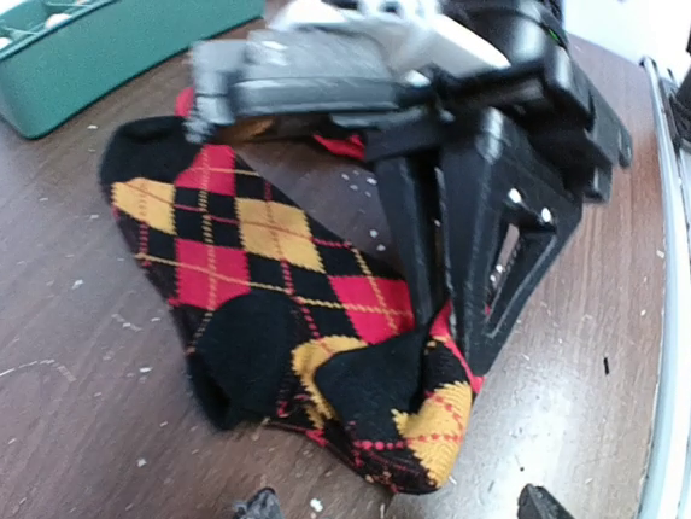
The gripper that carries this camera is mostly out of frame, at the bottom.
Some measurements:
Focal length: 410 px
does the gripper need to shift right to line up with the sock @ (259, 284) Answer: No.
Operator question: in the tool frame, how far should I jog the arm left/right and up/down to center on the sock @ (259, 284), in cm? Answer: left by 6.2, then up by 2.2
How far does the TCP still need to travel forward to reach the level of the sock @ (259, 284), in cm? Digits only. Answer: 9.2
